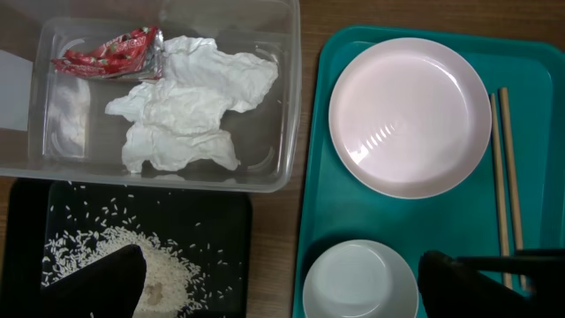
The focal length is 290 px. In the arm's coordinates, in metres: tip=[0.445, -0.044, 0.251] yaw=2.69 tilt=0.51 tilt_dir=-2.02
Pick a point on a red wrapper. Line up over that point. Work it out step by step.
Red wrapper: pixel (126, 58)
Where the gripper would land: (281, 198)
Offset right in the image ~ -0.175 m
Offset up in the image ~ 0.155 m
Image right, in the arm's axes = (cos(yaw), sin(yaw)) = (cos(2.69), sin(2.69)) = (-0.900, 0.436)
Image up, in the arm's axes = (-sin(yaw), cos(yaw)) = (-0.436, -0.900)
Move = offset right * image right + offset up * image up = -0.175 * (-0.900, 0.436) + 0.155 * (-0.436, -0.900) = (0.090, -0.216) m
New position = tip + move = (0.445, -0.044) + (0.090, -0.216) = (0.535, -0.260) m
Distance to move = sqrt(0.090**2 + (-0.216)**2) = 0.234 m
Lined up before moving (within 0.02 m)? 0.234 >= 0.02, so no
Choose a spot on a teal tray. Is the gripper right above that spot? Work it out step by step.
Teal tray: pixel (448, 223)
Where the gripper would land: (281, 198)
Offset right in the image ~ 0.202 m
Offset up in the image ~ -0.027 m
Image right, in the arm's axes = (cos(yaw), sin(yaw)) = (cos(2.69), sin(2.69)) = (-0.900, 0.436)
Image up, in the arm's axes = (-sin(yaw), cos(yaw)) = (-0.436, -0.900)
Move = offset right * image right + offset up * image up = 0.202 * (-0.900, 0.436) + (-0.027) * (-0.436, -0.900) = (-0.170, 0.112) m
New position = tip + move = (0.445, -0.044) + (-0.170, 0.112) = (0.275, 0.068) m
Distance to move = sqrt((-0.170)**2 + 0.112**2) = 0.204 m
Lined up (within 0.02 m)? 0.204 >= 0.02, so no
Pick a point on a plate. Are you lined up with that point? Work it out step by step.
Plate: pixel (410, 123)
Where the gripper would land: (281, 198)
Offset right in the image ~ 0.155 m
Offset up in the image ~ 0.094 m
Image right, in the arm's axes = (cos(yaw), sin(yaw)) = (cos(2.69), sin(2.69)) = (-0.900, 0.436)
Image up, in the arm's axes = (-sin(yaw), cos(yaw)) = (-0.436, -0.900)
Move = offset right * image right + offset up * image up = 0.155 * (-0.900, 0.436) + 0.094 * (-0.436, -0.900) = (-0.180, -0.017) m
New position = tip + move = (0.445, -0.044) + (-0.180, -0.017) = (0.265, -0.061) m
Distance to move = sqrt((-0.180)**2 + (-0.017)**2) = 0.181 m
Lined up (within 0.02 m)? 0.181 >= 0.02, so no
